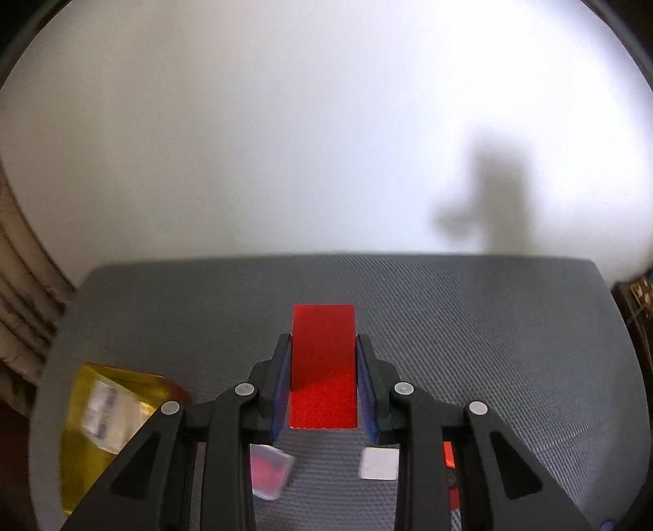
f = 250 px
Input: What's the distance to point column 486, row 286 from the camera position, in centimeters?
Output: about 39.2 cm
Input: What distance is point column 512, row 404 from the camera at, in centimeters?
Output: about 24.7 cm
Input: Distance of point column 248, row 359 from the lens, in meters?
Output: about 0.338 m
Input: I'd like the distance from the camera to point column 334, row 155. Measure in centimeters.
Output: about 35.6 cm
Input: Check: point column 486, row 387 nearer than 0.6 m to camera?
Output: yes
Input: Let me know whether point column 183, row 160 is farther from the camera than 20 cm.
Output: yes
